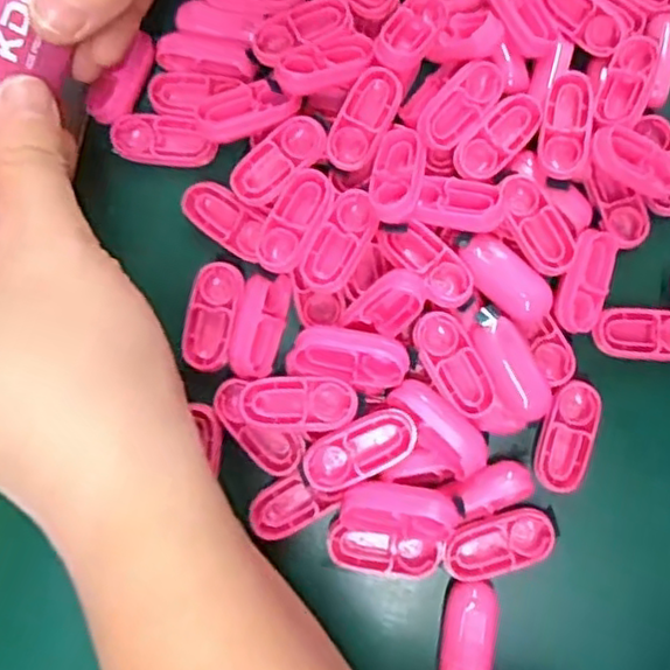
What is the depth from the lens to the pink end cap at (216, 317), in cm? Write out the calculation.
Edges: (224, 261), (199, 372)
Physical span parallel to the image plane ≈ 3.6 cm
Span in pixels = √((224 - 199)² + (372 - 261)²) = 114 px
Focal length ≈ 740 px
Depth = focal length · physical span / span in pixels = 740 · 3.6 / 114 = 23.4 cm
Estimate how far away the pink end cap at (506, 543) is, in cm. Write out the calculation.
Edges: (443, 562), (555, 527)
Physical span parallel to the image plane ≈ 3.6 cm
Span in pixels = √((555 - 443)² + (562 - 527)²) = 117 px
Depth = focal length · physical span / span in pixels = 740 · 3.6 / 117 = 22.8 cm
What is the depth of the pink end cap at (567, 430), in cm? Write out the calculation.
Edges: (583, 380), (551, 493)
Physical span parallel to the image plane ≈ 3.7 cm
Span in pixels = √((583 - 551)² + (493 - 380)²) = 117 px
Depth = focal length · physical span / span in pixels = 740 · 3.7 / 117 = 23.4 cm
